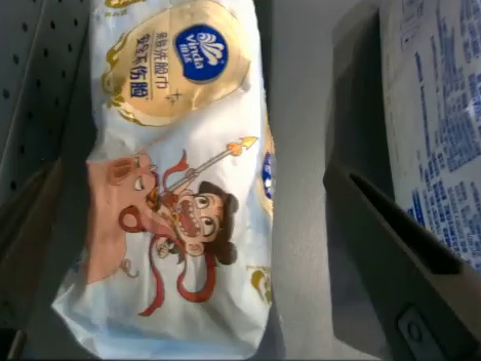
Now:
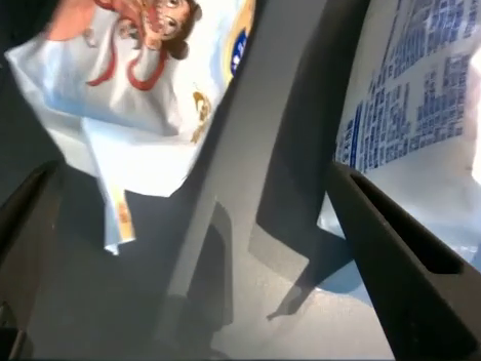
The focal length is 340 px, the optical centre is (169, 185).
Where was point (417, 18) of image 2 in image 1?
[454, 103]
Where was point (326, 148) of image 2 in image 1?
hidden
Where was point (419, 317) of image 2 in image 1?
on the gripper
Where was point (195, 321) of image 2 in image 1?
out of view
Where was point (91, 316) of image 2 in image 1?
out of view
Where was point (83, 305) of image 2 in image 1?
out of view
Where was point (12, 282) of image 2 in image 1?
on the gripper
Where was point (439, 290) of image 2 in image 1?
on the gripper
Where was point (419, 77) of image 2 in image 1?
out of view
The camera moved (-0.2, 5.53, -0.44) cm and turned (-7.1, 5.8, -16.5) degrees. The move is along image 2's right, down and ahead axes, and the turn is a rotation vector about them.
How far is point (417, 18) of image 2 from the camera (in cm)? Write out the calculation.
Match in image 1: (454, 103)
Lens distortion: small
With the camera's turn undone = (454, 103) rotated by (7.1, -5.8, 16.5) degrees = (422, 142)
Shift in y = 142 − 18 = 124 px
Pixels from centre = 142 − 185 = -43 px
Depth = (focal length × move down − pixels from centre × move ahead) / shift = (340 × 5.53 − (-43) × (-0.44)) / 124 = (1880.2 − 18.92) / 124 = 1861.28 / 124 = 15.0 cm
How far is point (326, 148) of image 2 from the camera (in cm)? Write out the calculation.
Match in image 1: hidden, so can't triangulate
Depth by eye ≈ 21.4 cm
